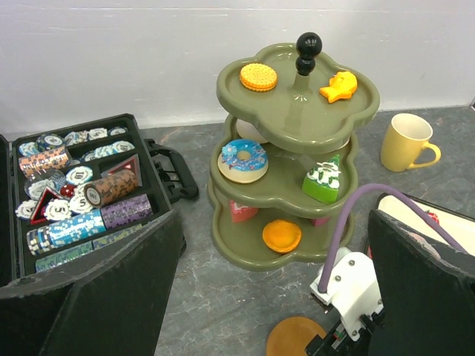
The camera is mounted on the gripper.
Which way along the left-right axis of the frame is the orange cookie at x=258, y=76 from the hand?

left

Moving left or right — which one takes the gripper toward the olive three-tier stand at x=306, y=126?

right

